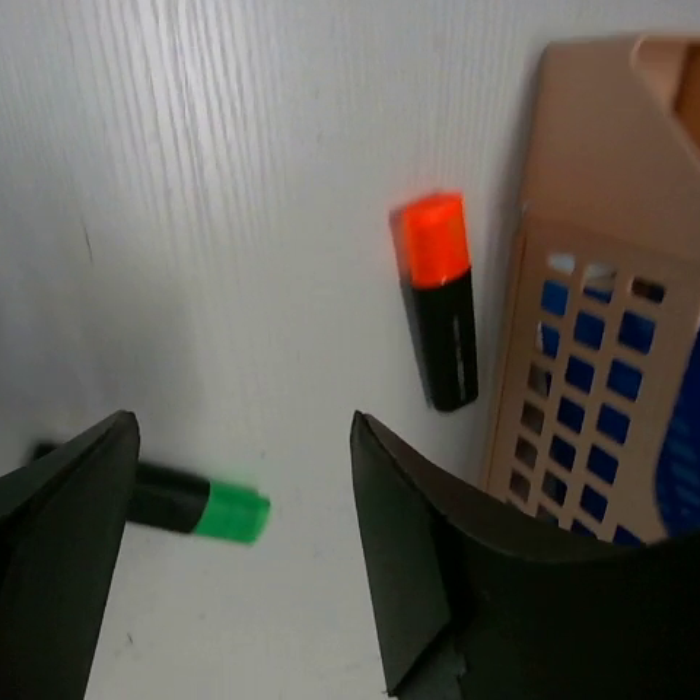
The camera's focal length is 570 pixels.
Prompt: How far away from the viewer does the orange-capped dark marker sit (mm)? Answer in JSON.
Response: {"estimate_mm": 237}

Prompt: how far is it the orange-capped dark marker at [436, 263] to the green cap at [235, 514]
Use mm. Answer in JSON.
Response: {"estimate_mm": 139}

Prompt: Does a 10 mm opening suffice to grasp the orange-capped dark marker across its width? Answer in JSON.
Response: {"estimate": false}

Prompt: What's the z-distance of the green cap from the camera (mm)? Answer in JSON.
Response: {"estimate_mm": 254}

